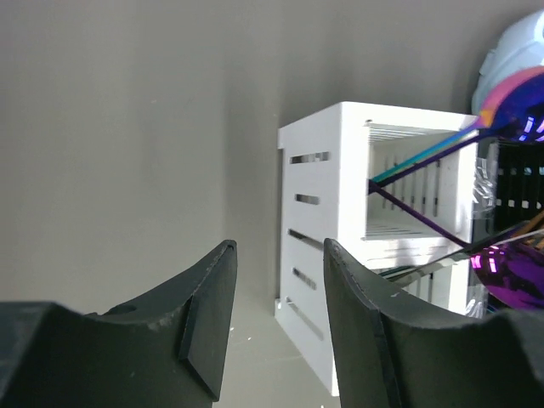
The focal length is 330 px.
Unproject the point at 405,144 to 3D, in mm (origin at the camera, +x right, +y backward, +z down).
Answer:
(109, -279, -51)

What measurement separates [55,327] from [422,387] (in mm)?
53

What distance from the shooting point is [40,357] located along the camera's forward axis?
0.035m

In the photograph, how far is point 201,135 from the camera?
30.3cm

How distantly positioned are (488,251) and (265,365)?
23.8 centimetres

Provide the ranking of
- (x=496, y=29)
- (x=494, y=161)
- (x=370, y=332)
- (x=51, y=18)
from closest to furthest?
(x=370, y=332) < (x=494, y=161) < (x=51, y=18) < (x=496, y=29)

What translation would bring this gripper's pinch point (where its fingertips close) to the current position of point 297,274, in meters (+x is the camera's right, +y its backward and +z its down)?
(0.016, -0.129, 0.040)

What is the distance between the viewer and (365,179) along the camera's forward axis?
207 millimetres

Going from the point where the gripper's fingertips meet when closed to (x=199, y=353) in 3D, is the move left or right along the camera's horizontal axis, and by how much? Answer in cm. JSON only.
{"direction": "left", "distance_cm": 2.1}

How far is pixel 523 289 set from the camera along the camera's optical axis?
19.3 cm

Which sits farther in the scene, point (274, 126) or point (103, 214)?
point (274, 126)

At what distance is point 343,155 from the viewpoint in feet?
0.663

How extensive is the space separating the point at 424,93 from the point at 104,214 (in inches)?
13.75

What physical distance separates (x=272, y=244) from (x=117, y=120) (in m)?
0.180

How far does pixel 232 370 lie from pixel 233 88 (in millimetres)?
270

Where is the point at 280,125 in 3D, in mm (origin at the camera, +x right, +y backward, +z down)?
(4, -323, -77)

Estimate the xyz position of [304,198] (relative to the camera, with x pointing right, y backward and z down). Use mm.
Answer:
(22, -264, -5)

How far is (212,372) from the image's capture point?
10.0 centimetres

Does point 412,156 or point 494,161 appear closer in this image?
point 494,161

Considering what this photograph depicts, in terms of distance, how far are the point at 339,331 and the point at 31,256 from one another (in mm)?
279

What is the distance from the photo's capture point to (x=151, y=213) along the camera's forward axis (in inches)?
11.68

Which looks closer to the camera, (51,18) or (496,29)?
(51,18)

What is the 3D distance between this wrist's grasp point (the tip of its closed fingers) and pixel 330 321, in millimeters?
39

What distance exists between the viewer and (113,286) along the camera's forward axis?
11.52 inches

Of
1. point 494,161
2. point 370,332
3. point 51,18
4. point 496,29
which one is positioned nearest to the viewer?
point 370,332

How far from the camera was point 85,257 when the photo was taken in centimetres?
28.4

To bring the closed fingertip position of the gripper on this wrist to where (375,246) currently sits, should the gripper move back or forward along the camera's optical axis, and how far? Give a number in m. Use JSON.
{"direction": "forward", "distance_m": 0.064}
